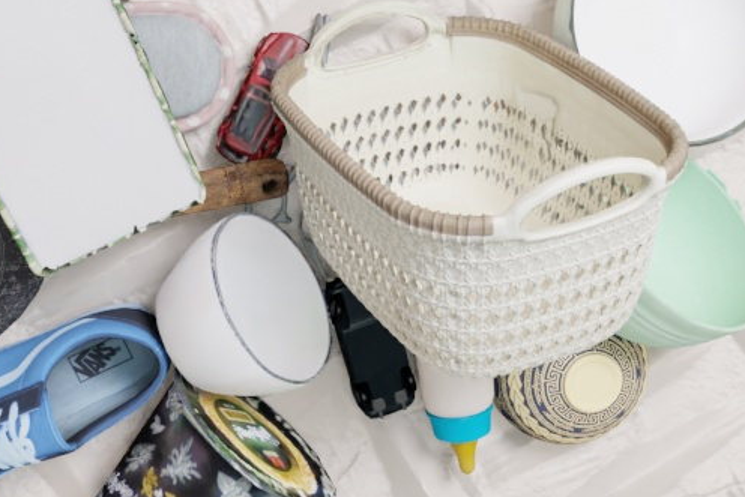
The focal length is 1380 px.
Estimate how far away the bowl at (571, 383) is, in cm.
94.0
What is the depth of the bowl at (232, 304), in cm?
86.5
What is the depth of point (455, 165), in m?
0.738
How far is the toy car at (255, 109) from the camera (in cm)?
88.2
